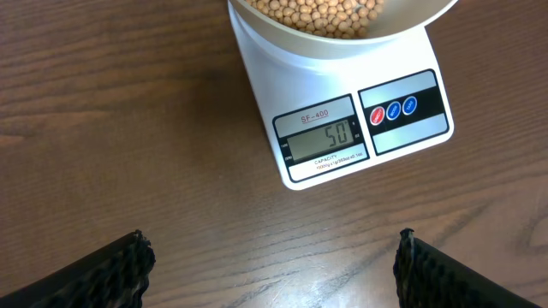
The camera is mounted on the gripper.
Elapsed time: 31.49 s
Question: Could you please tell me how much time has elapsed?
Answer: 31.49 seconds

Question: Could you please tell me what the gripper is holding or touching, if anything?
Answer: The gripper doesn't appear to be holding or touching anything.

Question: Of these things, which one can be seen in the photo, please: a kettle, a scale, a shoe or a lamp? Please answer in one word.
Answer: Scale

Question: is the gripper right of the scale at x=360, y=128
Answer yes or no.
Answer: No.

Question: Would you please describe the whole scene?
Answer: A white digital scale sits on a brown wood-grain surface, with a light-coloured bowl of small, round, tan pieces on top of it. The scale has a small display and a few red and blue buttons. Two dark gripper fingers reach in from the bottom corners.

